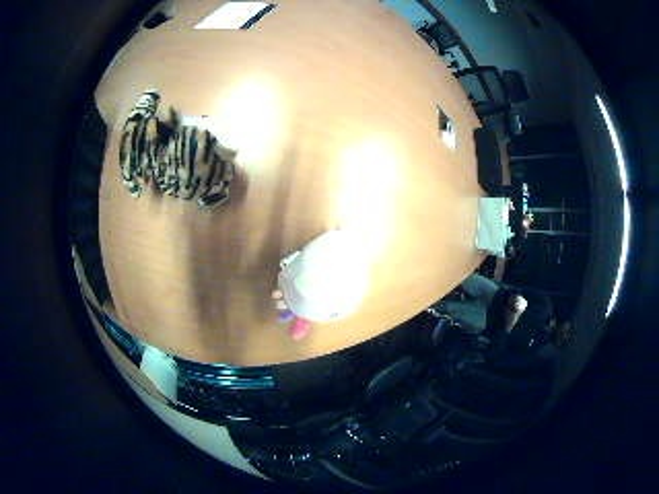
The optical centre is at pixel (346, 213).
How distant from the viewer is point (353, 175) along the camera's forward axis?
0.27 meters

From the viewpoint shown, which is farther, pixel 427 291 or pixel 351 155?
pixel 427 291

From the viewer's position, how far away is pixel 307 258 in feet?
0.57

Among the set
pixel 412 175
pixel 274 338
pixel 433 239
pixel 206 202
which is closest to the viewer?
pixel 206 202

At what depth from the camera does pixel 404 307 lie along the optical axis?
1.263ft

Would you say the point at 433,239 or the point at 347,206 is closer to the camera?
the point at 347,206

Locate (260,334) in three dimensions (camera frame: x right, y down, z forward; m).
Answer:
(-0.145, 0.211, 0.187)

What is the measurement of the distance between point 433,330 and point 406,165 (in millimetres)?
1706

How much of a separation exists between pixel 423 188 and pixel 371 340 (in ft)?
5.78

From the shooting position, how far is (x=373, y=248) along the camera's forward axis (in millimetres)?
306

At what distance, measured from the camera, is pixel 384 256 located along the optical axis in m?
0.32

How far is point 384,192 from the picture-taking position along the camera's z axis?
1.039 feet

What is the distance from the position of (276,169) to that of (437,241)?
0.51m

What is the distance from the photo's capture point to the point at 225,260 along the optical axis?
16.8 cm

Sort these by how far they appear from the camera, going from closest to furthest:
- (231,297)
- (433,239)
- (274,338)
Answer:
(231,297), (274,338), (433,239)

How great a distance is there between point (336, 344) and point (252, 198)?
1.119ft

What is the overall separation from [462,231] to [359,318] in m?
0.63

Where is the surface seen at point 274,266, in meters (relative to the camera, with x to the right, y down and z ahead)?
(-0.107, 0.085, 0.206)

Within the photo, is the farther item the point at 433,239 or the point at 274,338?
the point at 433,239

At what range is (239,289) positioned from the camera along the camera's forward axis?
6.96 inches

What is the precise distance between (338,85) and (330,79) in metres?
0.02

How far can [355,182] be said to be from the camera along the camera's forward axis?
277 mm

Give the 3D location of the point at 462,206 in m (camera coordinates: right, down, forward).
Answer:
(0.535, -0.011, 0.601)
